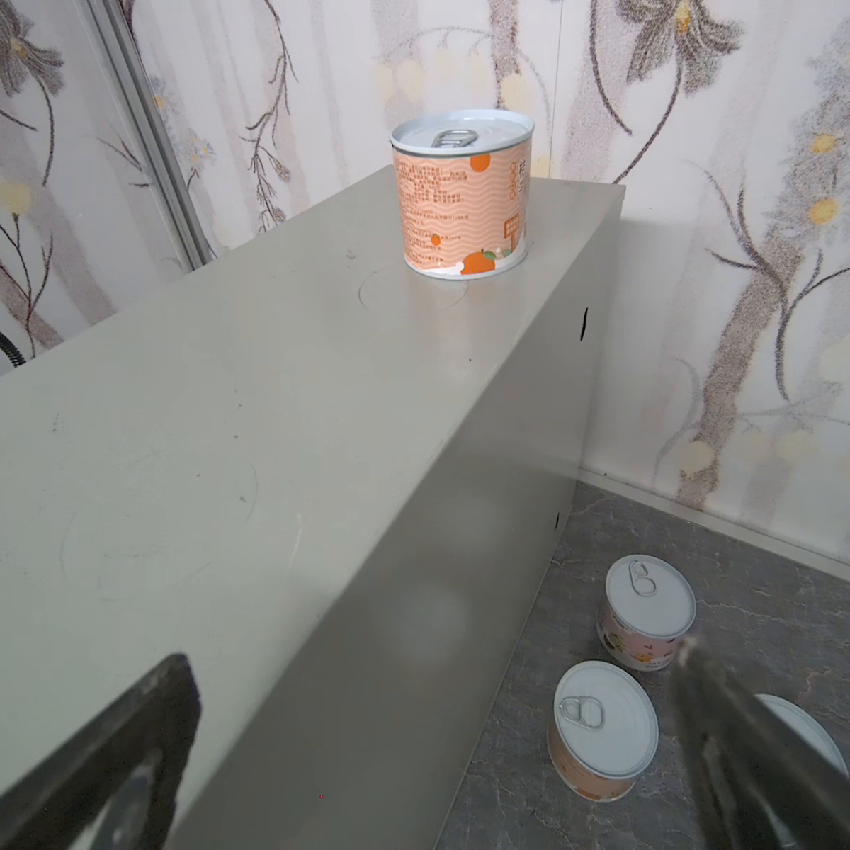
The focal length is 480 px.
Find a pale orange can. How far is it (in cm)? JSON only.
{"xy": [460, 151], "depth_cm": 22.6}
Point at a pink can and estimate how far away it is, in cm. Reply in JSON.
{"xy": [649, 606], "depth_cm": 42.4}
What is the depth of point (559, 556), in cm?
53.4
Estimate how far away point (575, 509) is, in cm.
57.8
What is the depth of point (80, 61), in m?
0.630
